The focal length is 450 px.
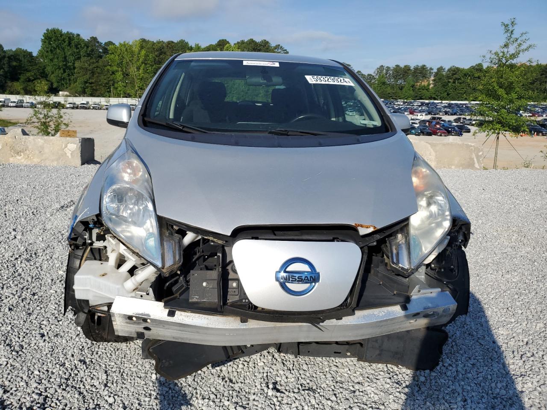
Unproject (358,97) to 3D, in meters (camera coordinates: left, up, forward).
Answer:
(-0.65, 0.83, 3.44)

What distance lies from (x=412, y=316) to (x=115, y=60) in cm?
6299

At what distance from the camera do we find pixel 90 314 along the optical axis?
2475mm

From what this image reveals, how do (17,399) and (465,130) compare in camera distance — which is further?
(465,130)

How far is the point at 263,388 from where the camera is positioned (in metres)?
2.43

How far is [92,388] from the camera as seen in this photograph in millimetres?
2369

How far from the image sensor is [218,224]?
198cm

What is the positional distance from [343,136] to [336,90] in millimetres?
914

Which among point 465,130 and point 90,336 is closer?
point 90,336

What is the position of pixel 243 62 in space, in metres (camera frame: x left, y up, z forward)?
(0.24, 1.14, 3.60)

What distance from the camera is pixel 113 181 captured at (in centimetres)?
223

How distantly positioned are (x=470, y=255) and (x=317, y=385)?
294 cm

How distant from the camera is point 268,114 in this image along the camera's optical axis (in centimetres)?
310

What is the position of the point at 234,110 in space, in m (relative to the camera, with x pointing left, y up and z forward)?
(0.27, 0.65, 3.07)

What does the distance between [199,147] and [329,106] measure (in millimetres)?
1351

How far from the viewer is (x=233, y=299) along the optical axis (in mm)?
2014

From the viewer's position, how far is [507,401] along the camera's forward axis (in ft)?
7.89

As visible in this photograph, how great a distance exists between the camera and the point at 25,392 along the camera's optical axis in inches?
90.6

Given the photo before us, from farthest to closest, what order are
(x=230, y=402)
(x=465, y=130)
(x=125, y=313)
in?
(x=465, y=130) > (x=230, y=402) > (x=125, y=313)

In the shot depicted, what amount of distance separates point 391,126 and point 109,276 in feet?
6.59

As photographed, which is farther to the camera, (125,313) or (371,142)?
(371,142)

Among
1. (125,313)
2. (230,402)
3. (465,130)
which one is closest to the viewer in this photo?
(125,313)

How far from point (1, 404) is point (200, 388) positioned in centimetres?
96
